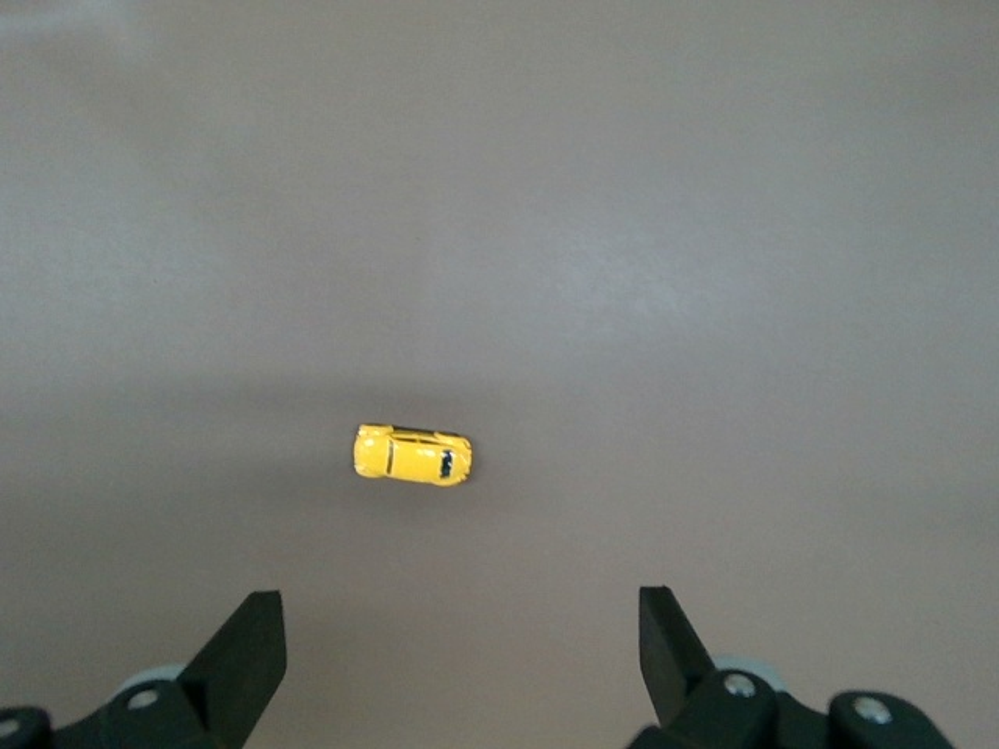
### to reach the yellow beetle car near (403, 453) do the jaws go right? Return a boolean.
False

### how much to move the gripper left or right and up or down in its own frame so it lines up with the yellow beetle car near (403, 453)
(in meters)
left: 0.072; down: 0.048

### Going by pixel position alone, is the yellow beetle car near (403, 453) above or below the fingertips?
Above

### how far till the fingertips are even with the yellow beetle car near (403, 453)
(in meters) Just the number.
0.358

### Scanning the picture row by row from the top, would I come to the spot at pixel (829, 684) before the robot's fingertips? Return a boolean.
False

